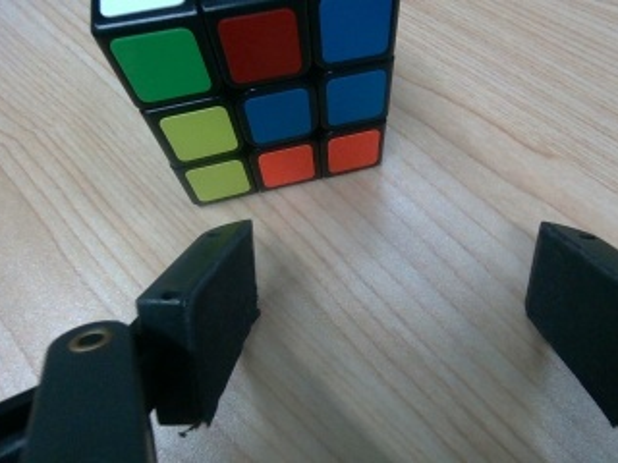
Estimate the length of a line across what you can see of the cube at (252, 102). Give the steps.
True size ≈ 5.4 cm
Opposite edges: (134, 102), (387, 102)
Size in pixels = 387 - 134 = 253 px
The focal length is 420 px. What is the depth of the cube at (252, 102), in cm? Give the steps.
Distance from the camera = focal length · true size / size in pixels = 420 · 5.4 / 253 = 9.0 cm
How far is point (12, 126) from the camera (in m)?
0.13
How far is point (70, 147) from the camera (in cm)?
12.9
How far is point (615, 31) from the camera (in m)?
0.15
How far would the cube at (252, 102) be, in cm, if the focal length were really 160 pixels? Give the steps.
Distance from the camera = focal length · true size / size in pixels = 160 · 5.4 / 253 = 3.4 cm
